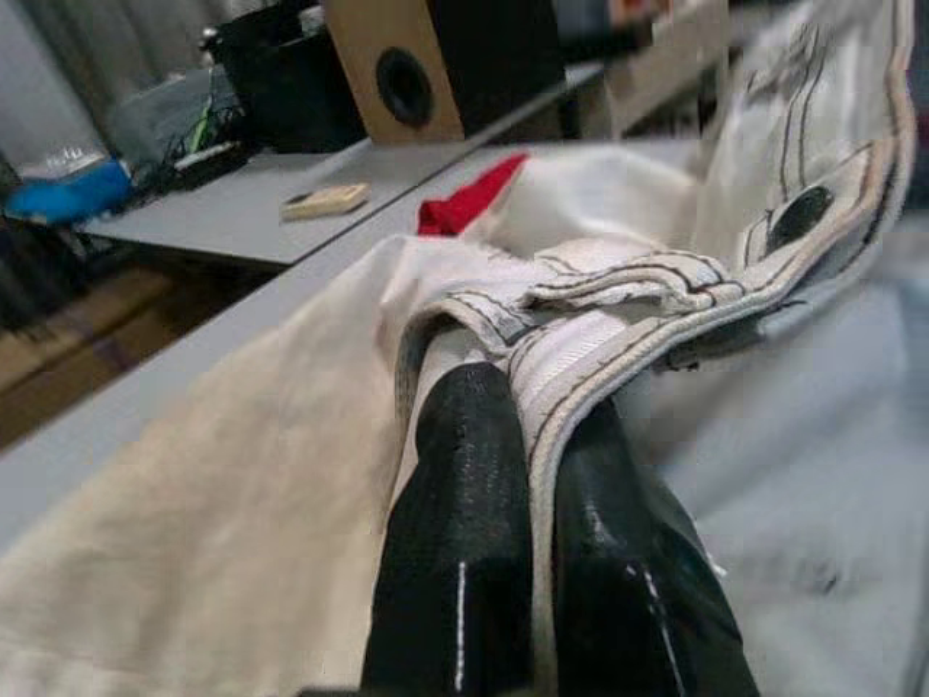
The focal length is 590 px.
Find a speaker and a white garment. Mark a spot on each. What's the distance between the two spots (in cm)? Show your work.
Speaker: at (437, 68), depth: about 76.7 cm
White garment: at (611, 289), depth: about 9.4 cm
Difference across the image: about 35.7 cm
Depth difference = 76.7 - 9.4 = 67.3 cm
Straight-line distance = sqrt(difference across the image^2 + depth difference^2) = sqrt(35.7^2 + 67.3^2) = 76.2 cm
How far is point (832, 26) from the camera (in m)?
0.135
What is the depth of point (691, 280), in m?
0.086
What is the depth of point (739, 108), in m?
0.160
